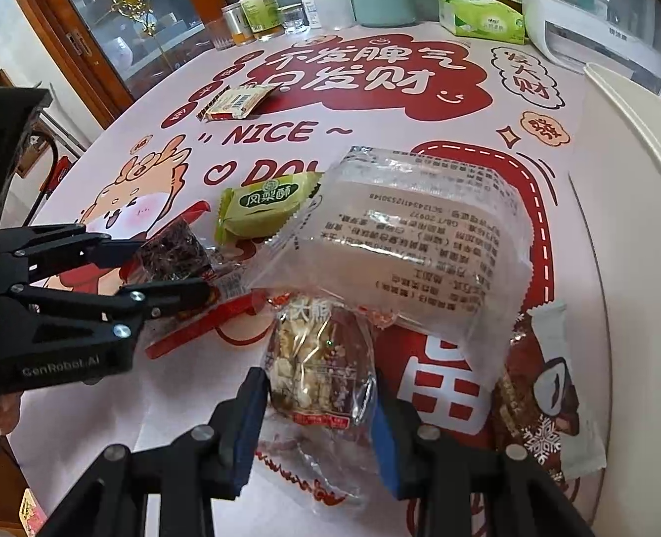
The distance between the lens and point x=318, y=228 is 12 cm.
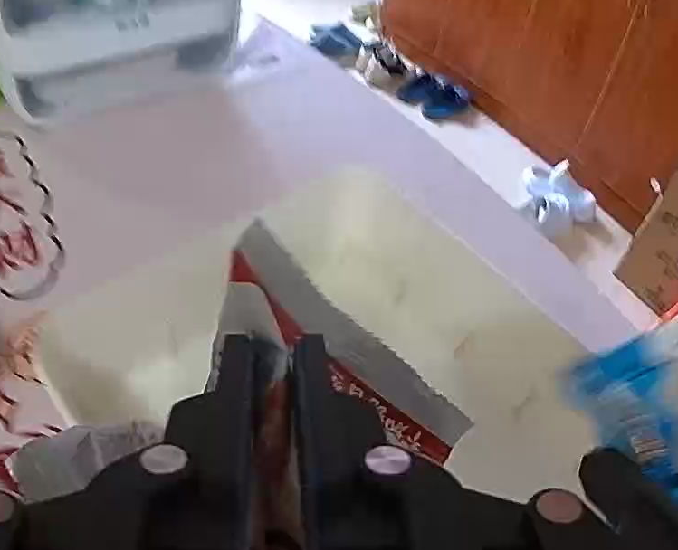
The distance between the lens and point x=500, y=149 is 188 cm.
